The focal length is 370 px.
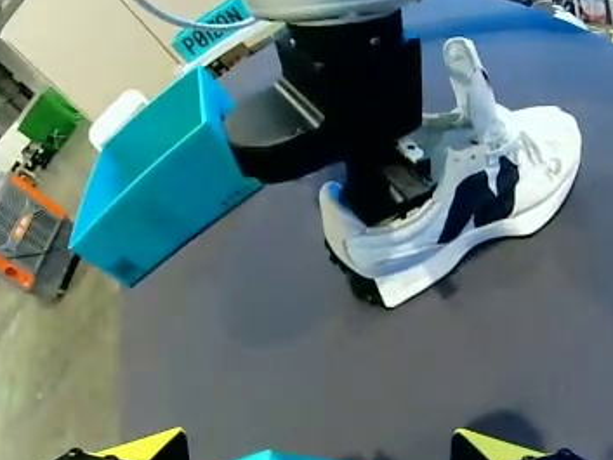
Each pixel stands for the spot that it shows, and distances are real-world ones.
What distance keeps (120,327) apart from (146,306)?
0.07 m

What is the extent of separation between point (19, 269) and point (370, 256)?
3.18m

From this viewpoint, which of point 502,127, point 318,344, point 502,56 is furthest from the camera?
point 502,56

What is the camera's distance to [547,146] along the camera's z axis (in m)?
0.28

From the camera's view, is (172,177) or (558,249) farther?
(172,177)

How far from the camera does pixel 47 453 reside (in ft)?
5.55

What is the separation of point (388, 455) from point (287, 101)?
27.2 cm

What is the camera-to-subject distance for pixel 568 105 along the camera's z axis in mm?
370

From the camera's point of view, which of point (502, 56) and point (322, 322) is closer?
point (322, 322)

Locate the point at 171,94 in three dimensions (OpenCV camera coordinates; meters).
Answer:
(-0.300, -0.313, 0.748)

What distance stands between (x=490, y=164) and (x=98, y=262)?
56.4cm

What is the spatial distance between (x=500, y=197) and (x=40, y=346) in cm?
351.8

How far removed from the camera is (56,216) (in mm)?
2735

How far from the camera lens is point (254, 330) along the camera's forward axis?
0.40m

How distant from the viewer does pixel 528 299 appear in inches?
10.68

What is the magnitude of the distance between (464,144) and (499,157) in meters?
0.03

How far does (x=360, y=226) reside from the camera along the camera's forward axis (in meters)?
0.29

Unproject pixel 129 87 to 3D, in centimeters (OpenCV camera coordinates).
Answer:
(-127.5, -108.8, 232.6)

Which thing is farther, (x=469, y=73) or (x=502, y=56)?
(x=502, y=56)

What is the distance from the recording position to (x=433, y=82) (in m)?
0.52

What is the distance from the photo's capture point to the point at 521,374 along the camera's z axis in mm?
238

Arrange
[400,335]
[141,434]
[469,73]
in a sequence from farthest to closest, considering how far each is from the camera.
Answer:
[141,434], [400,335], [469,73]

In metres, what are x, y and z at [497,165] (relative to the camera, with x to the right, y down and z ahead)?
(0.158, -0.060, 0.277)
